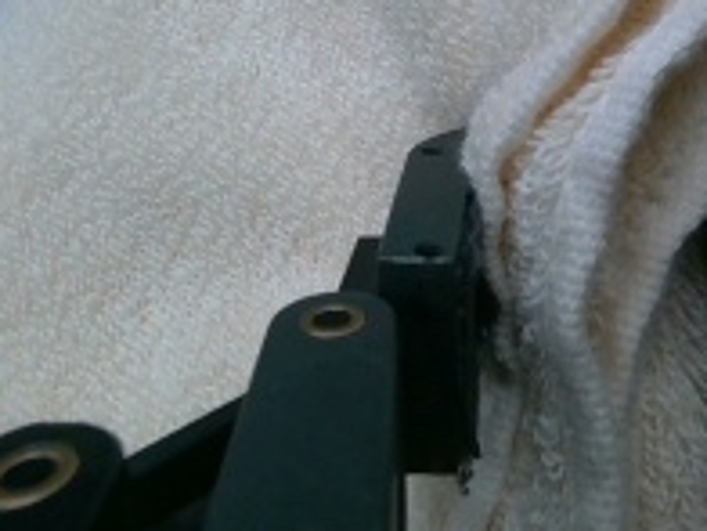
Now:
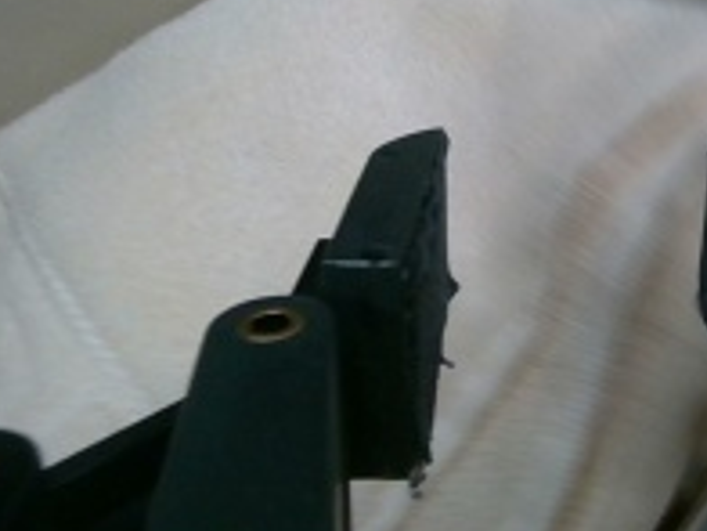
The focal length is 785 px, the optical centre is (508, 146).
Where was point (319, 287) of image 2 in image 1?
on the gripper
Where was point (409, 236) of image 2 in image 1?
on the gripper
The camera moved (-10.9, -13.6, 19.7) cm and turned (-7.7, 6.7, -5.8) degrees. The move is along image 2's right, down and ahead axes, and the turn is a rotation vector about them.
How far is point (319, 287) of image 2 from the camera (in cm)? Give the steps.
In image 1: it moves with the camera, so can't triangulate
Depth: about 7.4 cm
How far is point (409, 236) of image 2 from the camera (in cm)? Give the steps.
In image 1: it moves with the camera, so can't triangulate
Depth: about 7.8 cm
